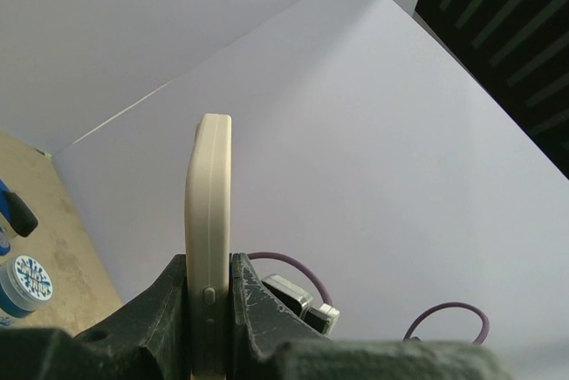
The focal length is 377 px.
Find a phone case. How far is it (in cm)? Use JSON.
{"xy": [207, 203], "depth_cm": 9.8}
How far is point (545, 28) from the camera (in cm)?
242.4
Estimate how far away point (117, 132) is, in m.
0.926
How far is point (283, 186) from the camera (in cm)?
84.1
